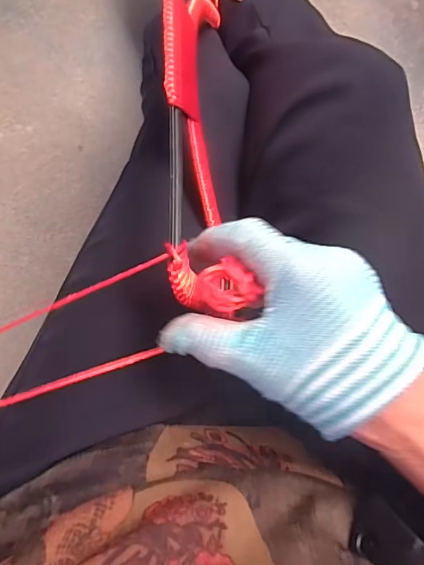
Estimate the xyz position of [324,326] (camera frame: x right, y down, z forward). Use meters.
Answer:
(0.054, 0.020, 0.223)

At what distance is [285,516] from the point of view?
24.2cm

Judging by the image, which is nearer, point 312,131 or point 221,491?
point 221,491

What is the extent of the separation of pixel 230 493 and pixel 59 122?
599 millimetres

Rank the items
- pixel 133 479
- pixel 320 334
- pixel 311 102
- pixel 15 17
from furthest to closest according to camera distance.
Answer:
pixel 15 17, pixel 311 102, pixel 133 479, pixel 320 334

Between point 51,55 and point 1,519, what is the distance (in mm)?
634

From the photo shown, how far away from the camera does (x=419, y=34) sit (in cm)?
74.0

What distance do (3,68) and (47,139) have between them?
130 mm

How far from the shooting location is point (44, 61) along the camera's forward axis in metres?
0.63

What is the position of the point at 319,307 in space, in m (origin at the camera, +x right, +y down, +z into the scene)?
(0.052, 0.011, 0.223)

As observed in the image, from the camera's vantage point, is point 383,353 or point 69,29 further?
point 69,29

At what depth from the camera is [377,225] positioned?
0.30 meters

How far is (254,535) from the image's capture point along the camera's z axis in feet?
0.76

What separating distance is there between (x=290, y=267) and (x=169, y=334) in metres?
0.07

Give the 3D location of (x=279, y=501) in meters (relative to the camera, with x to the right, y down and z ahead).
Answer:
(0.034, 0.111, 0.245)

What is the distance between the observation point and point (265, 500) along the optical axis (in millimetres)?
242

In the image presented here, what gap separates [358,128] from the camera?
0.928 ft

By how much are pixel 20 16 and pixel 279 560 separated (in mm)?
752

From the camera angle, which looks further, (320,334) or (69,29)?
(69,29)

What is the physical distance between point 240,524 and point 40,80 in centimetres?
65.5

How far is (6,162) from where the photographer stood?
2.063ft

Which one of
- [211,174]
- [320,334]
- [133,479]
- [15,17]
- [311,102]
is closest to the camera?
[320,334]

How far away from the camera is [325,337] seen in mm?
224
